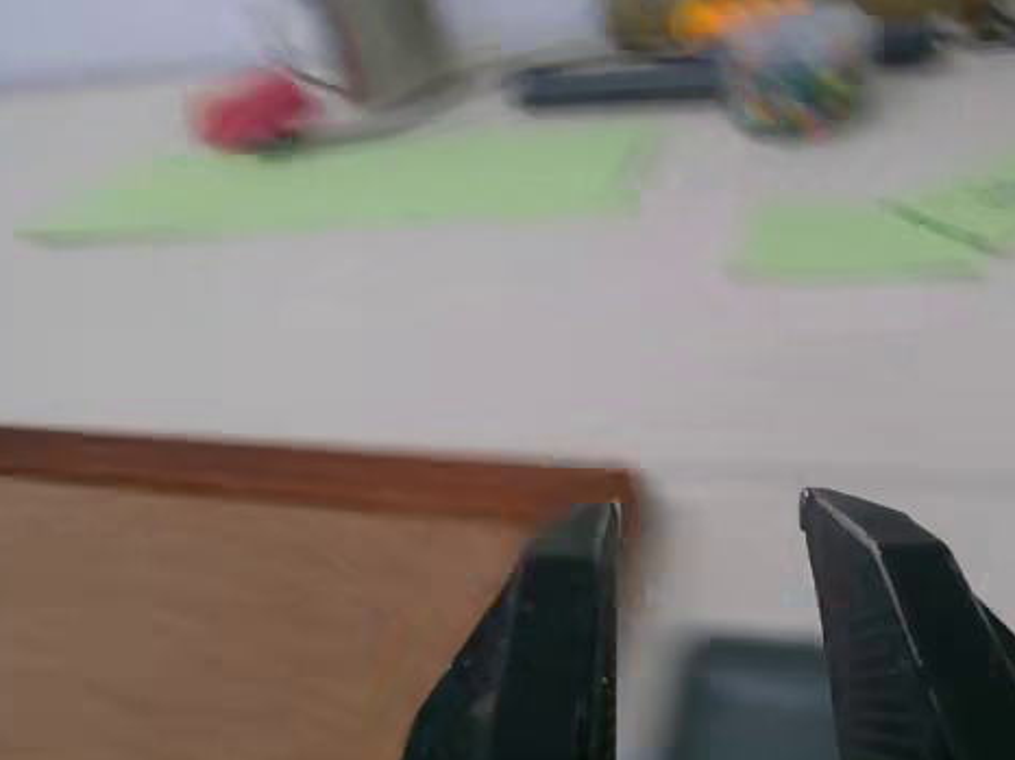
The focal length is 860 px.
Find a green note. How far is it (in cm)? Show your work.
Position in the image: (798, 238)
Opposite edges: (744, 239), (973, 247)
Size in pixels = sqrt((973 - 744)^2 + (247 - 239)^2) = 229 px
True size ≈ 7.6 cm
Distance = focal length * true size / size in pixels = 860 * 7.6 / 229 = 28.5 cm
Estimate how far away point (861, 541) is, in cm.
8.0
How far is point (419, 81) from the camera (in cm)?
50.3
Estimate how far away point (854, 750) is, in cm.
8.0
